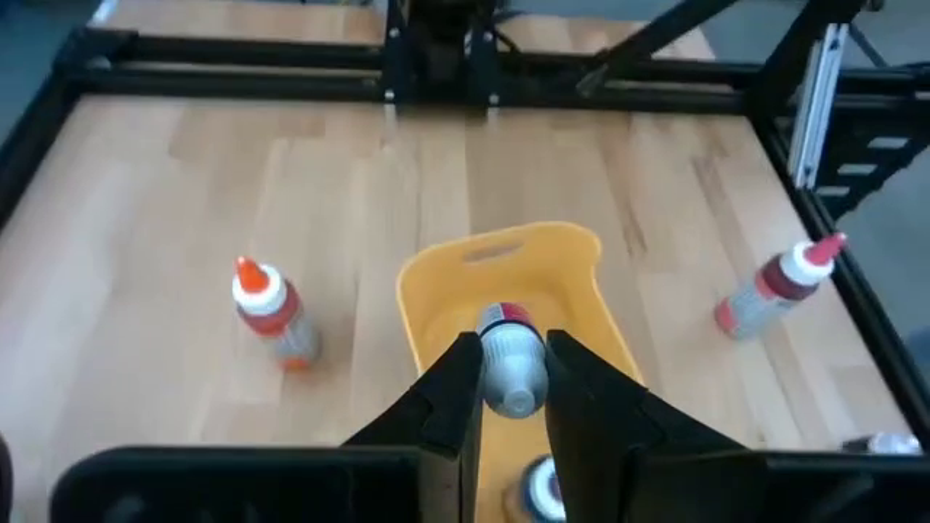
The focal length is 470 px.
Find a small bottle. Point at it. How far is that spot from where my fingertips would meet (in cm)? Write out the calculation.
Where the fingertips would meet: at (513, 348), depth ≈ 11.0 cm
Small bottle: at (789, 276), depth ≈ 32.0 cm
Ahead = object depth − fingertip depth = 32.0 − 11.0 = 21.0 cm
Right of the fingertips ≈ 21.0 cm
Down from the fingertips ≈ -1.2 cm
Total distance = √(ahead² + right² + down²) = √(21.0² + 21.0² + (-1.2)²) = 29.7 cm
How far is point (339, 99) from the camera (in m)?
0.493
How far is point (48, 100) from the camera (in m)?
0.440
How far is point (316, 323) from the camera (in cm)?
36.1
